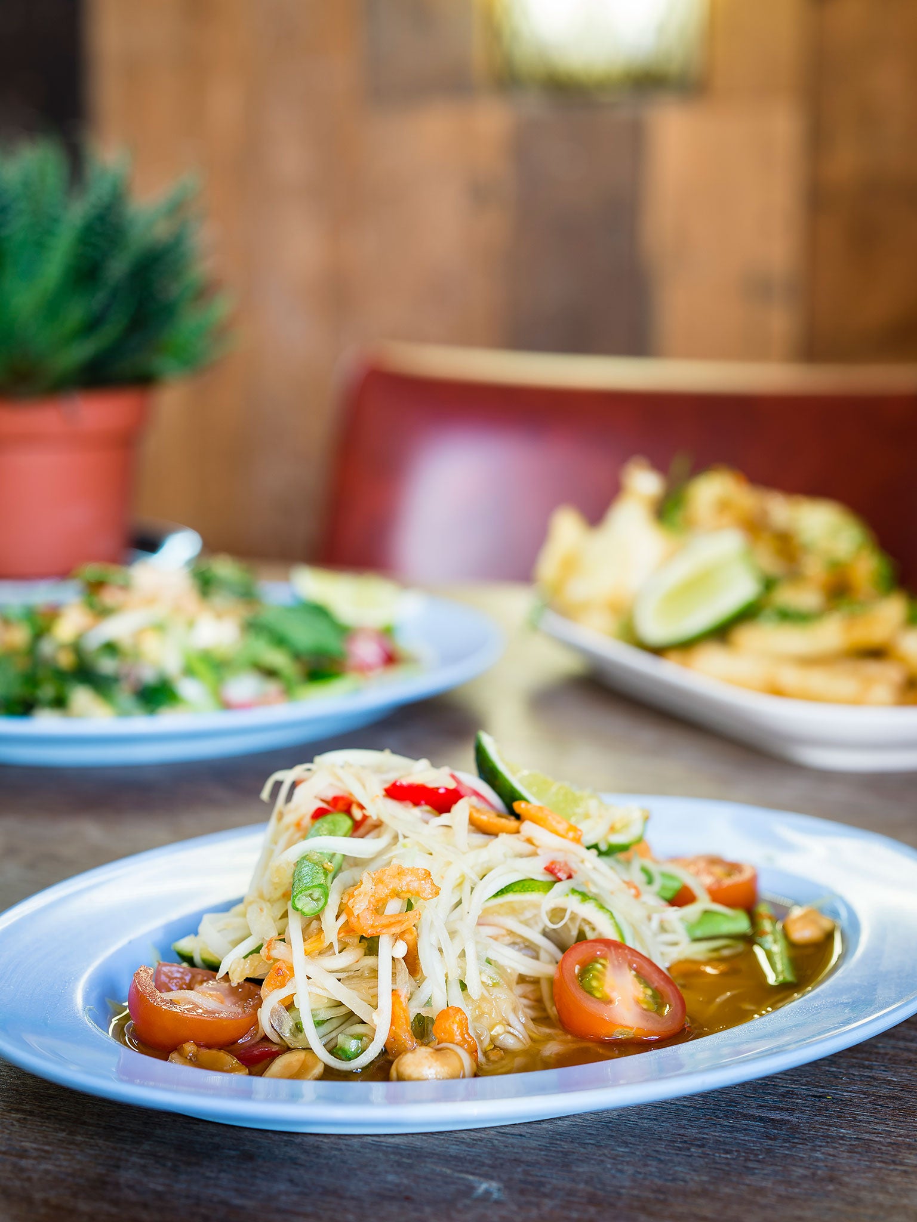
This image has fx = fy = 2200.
The longest side of the sliced cherry tomato seen at [615, 994] is approximately 3.6 cm.
The longest measurement of the lime wedge on platter seen at [556, 797] is around 5.3 cm.
To fit around the sliced cherry tomato seen at [615, 994], the fingers should spread 2.6 cm.
The physical length of the green bean piece seen at [318, 867] comes to roughly 2.8 cm.
The width of the green bean piece seen at [318, 867] is 1.0 cm.
